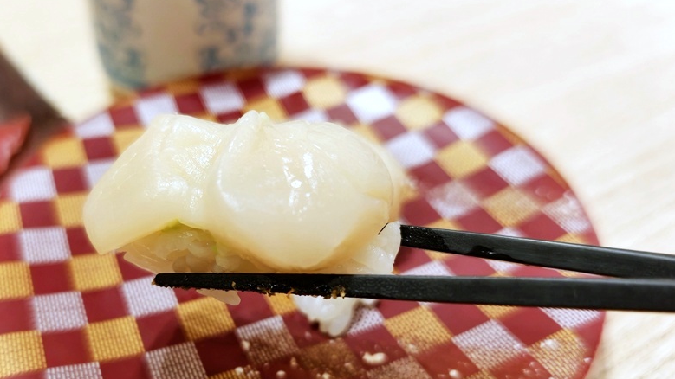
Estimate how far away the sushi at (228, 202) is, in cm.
12.3
